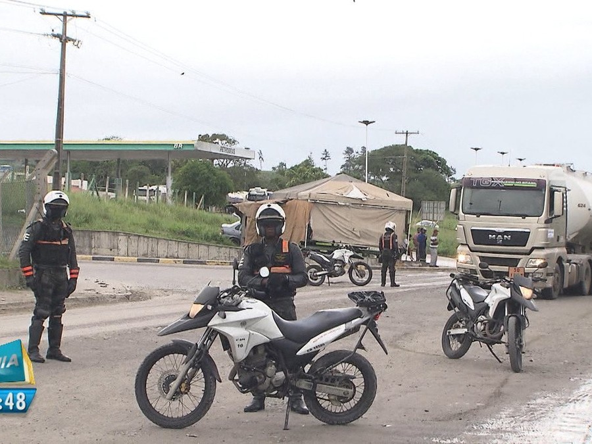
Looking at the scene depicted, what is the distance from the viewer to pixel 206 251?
122ft

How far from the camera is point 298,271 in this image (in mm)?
7419

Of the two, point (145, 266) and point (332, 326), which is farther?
point (145, 266)

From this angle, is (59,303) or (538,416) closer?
(538,416)

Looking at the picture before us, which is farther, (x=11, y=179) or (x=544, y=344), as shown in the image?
(x=11, y=179)

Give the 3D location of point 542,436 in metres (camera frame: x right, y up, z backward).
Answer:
(1.99, -1.73, -6.67)

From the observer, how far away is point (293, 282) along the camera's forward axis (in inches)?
288

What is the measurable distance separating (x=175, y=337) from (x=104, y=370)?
2.55 meters

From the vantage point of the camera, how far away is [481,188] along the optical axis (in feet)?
65.4

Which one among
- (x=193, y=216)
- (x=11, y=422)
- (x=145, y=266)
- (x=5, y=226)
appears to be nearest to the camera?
(x=11, y=422)

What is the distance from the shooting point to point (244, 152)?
5538cm

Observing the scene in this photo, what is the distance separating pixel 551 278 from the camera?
19953 millimetres

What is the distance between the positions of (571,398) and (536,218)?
1173cm

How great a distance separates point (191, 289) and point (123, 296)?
10.2 feet

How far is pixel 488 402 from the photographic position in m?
8.04

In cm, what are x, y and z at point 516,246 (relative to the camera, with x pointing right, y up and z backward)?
(519, -59, -1955)

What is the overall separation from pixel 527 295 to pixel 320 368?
14.5 ft

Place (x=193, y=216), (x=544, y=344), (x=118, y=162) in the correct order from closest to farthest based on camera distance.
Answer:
(x=544, y=344) < (x=193, y=216) < (x=118, y=162)

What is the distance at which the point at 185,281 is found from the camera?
73.1 feet

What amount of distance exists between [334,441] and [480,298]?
4.66m

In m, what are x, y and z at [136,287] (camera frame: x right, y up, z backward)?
(-3.68, -1.52, -19.34)

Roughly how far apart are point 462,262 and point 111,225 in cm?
2110

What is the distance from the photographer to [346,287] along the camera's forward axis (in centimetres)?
2182
